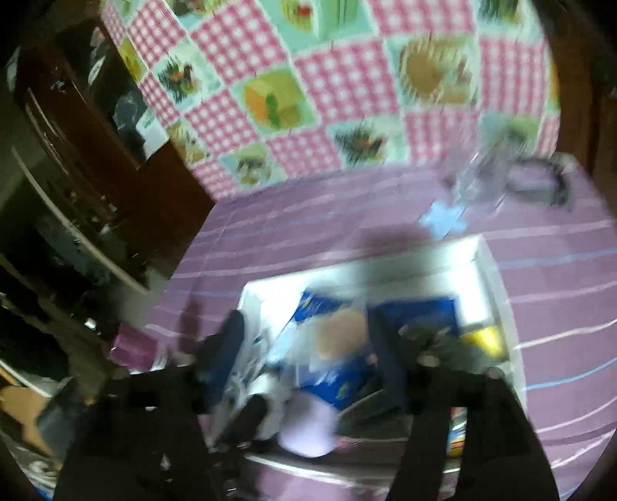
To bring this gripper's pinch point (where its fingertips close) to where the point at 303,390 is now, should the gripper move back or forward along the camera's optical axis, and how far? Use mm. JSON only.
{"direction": "forward", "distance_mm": 58}

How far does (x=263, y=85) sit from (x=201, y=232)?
15.10 inches

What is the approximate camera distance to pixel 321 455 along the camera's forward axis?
140 millimetres

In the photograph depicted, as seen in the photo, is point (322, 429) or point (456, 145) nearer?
point (322, 429)

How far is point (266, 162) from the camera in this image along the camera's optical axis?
0.443m

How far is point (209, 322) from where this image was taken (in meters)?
0.335

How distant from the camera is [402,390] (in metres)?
0.067

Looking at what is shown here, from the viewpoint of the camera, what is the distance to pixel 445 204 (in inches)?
10.73

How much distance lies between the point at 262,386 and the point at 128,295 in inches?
100.08

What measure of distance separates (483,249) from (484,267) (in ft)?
0.054

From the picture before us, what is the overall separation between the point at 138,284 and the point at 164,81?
1961 millimetres

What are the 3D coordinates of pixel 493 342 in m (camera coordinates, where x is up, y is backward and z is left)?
(-0.071, -0.137, -0.151)

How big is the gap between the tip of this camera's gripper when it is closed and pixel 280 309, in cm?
16.3

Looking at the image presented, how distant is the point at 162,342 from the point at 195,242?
0.850ft

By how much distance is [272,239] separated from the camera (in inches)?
15.40

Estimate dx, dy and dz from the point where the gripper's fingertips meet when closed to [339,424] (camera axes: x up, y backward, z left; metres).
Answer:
(-0.084, -0.006, -0.023)

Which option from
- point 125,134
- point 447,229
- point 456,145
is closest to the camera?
point 456,145

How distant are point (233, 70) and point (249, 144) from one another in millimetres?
158

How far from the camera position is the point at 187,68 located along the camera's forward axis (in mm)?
264

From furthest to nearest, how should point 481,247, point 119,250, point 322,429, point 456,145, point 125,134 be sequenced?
point 119,250
point 125,134
point 456,145
point 481,247
point 322,429

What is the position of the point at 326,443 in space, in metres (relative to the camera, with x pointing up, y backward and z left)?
(-0.151, -0.144, -0.016)

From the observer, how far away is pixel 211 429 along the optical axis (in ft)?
0.695

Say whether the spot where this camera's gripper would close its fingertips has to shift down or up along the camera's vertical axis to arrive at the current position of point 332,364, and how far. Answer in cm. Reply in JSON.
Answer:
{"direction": "down", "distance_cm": 5.8}

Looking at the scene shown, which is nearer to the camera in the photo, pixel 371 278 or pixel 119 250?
pixel 371 278

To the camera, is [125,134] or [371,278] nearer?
[371,278]

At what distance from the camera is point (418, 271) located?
0.228 m

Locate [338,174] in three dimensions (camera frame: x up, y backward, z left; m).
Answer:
(0.148, -0.421, -0.061)
